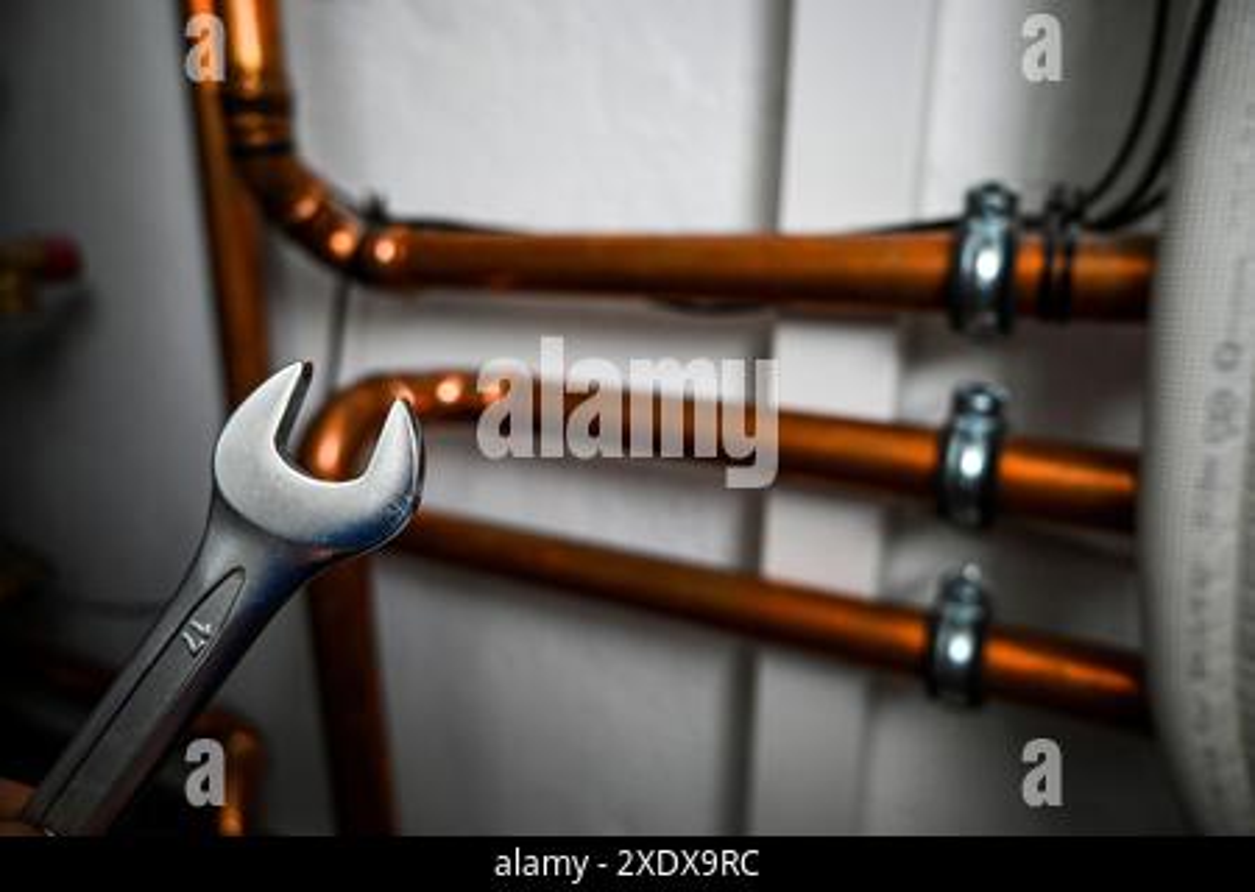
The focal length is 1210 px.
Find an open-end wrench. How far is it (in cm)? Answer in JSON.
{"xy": [230, 592], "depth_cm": 20.7}
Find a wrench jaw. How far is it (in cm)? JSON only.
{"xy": [308, 497], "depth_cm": 21.1}
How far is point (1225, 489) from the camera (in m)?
0.26
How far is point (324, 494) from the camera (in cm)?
21.1
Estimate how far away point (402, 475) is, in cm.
20.8
